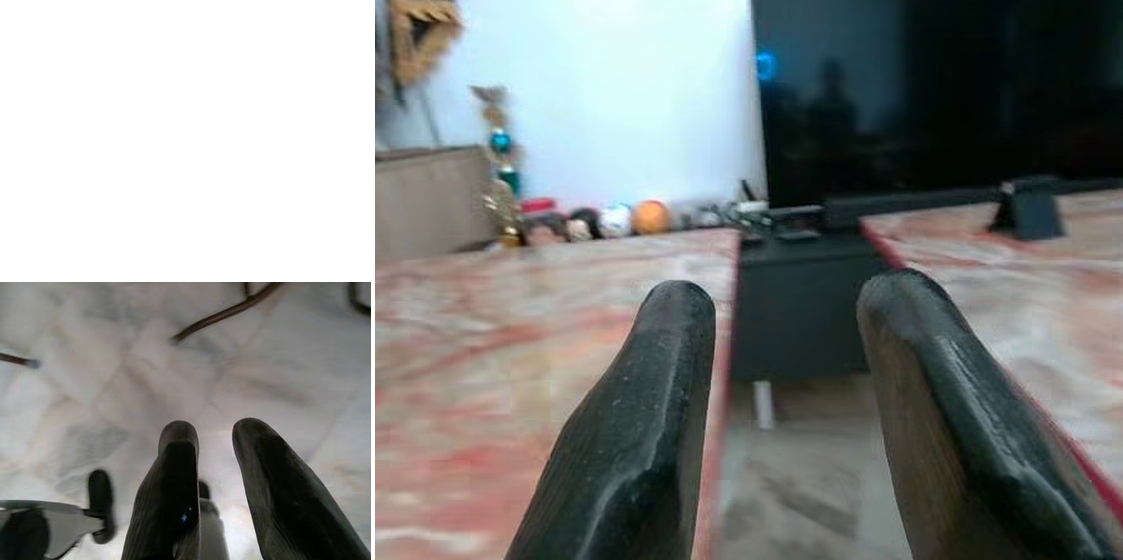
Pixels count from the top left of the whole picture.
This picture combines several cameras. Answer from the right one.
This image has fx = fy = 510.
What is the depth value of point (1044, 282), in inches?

roughly 21 in

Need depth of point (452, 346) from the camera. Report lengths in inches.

roughly 20 in

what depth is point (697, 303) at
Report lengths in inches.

roughly 4 in

